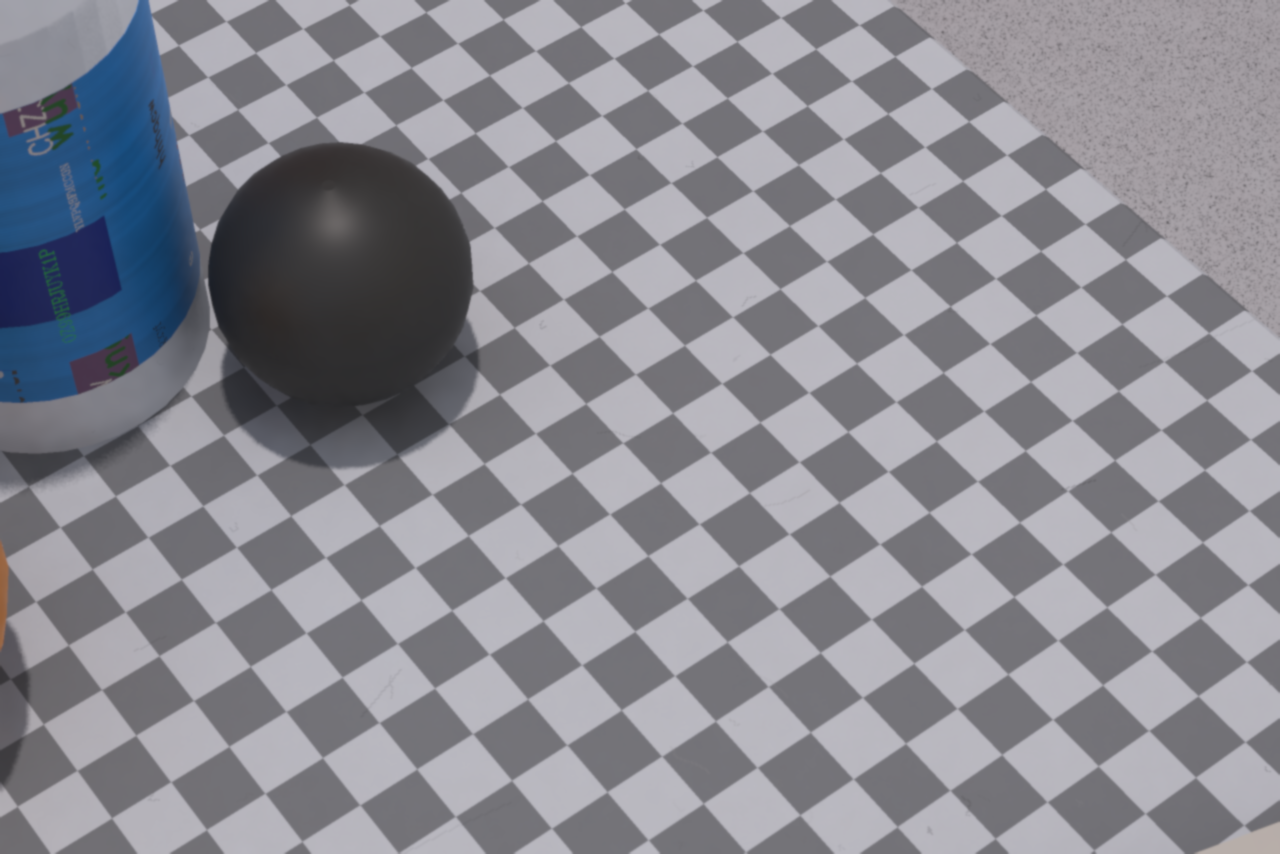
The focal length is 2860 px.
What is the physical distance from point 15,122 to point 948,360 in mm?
178

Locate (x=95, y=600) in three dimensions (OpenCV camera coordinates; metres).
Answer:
(-0.095, 0.030, 0.500)

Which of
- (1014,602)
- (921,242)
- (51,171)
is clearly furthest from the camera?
(921,242)

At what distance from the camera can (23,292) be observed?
1.591 ft

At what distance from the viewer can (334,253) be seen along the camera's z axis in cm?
49.0

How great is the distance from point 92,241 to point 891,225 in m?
0.157

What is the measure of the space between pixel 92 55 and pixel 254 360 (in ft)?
0.228

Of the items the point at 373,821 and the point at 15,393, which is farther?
the point at 15,393

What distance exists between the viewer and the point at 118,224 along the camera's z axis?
48.5 centimetres

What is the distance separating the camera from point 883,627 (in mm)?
495

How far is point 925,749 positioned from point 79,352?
16.2 cm

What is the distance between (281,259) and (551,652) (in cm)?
8.2

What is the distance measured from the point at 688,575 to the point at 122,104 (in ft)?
0.416

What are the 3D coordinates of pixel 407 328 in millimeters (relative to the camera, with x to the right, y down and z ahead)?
(-40, -17, 497)

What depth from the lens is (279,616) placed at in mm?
498

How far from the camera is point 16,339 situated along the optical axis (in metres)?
0.494

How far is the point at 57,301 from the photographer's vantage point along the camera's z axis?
489 millimetres

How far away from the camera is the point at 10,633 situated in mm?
496

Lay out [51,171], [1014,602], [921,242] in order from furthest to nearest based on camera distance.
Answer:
[921,242], [1014,602], [51,171]

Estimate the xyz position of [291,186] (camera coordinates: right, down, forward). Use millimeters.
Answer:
(-60, -42, 496)

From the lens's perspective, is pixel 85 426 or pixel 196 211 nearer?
pixel 85 426

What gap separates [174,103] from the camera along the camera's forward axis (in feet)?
1.881
